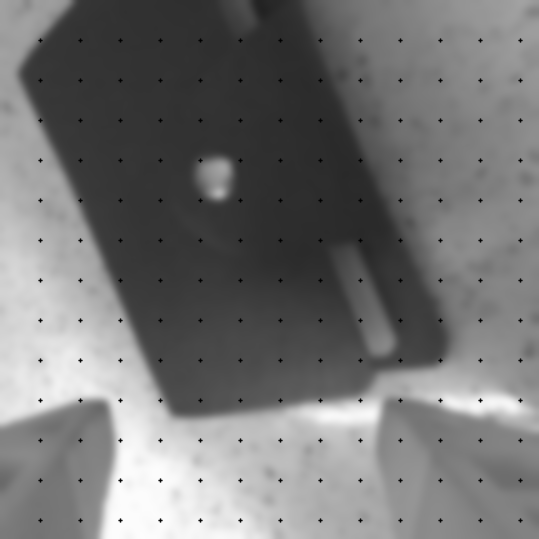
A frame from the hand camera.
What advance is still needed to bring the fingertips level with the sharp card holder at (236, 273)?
About 2.9 cm

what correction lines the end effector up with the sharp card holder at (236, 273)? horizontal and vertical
0.2 cm left; 1.6 cm up

